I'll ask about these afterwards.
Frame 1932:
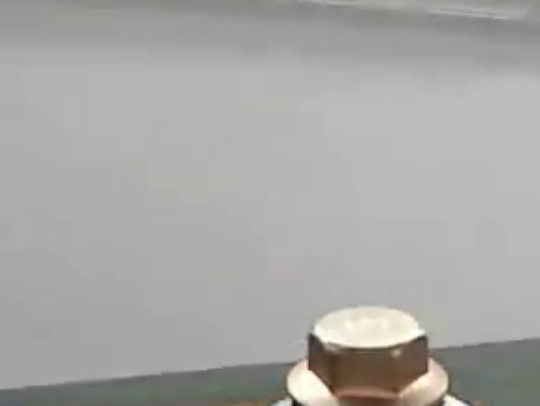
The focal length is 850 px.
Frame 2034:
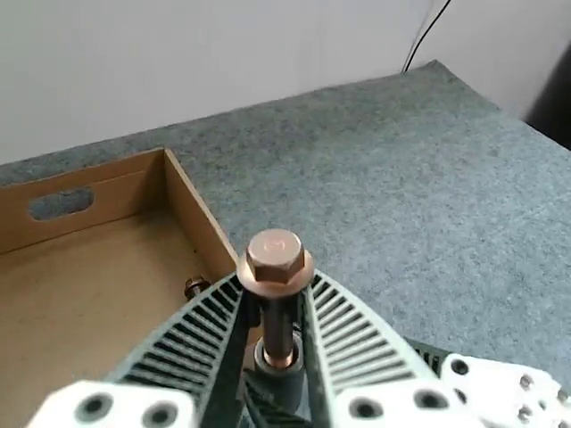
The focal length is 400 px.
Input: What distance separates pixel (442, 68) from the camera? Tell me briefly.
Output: The z-distance from the camera to pixel (442, 68) is 0.701 m.
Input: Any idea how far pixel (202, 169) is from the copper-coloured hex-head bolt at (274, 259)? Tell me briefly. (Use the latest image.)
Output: The distance of pixel (202, 169) from the copper-coloured hex-head bolt at (274, 259) is about 0.327 m.
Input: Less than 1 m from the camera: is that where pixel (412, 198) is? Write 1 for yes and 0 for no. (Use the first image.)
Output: 1
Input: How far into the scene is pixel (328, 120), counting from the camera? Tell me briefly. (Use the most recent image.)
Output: Pixel (328, 120) sits 0.527 m from the camera.
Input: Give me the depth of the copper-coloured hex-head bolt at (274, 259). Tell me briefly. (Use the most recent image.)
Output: The copper-coloured hex-head bolt at (274, 259) is at a depth of 0.106 m.
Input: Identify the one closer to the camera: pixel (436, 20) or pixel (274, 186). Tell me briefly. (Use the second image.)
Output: Comparing pixel (436, 20) and pixel (274, 186), the smaller distance from the camera belongs to pixel (274, 186).
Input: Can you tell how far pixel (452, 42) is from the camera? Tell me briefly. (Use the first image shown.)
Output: In camera coordinates, pixel (452, 42) has a depth of 0.464 m.
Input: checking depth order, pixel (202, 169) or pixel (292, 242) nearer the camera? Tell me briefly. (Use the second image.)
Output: Of pixel (202, 169) and pixel (292, 242), the one in front from the camera's view is pixel (292, 242).
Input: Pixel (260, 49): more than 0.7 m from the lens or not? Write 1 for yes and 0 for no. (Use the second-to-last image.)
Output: 0
